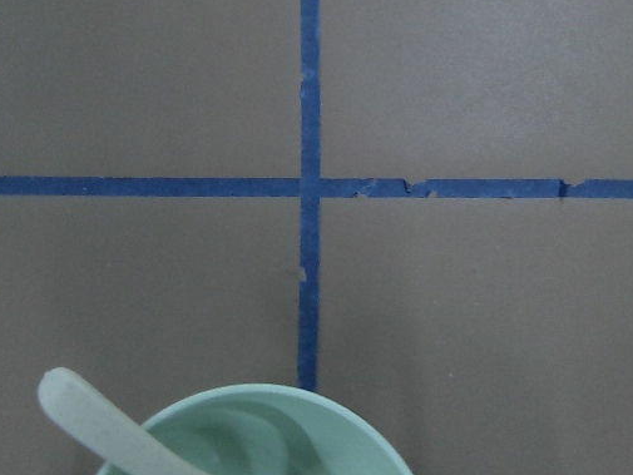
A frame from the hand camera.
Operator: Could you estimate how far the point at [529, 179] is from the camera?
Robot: 0.287 metres
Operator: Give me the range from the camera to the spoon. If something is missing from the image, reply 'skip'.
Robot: 0.218 metres
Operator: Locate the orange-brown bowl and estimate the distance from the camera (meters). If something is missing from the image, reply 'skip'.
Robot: skip
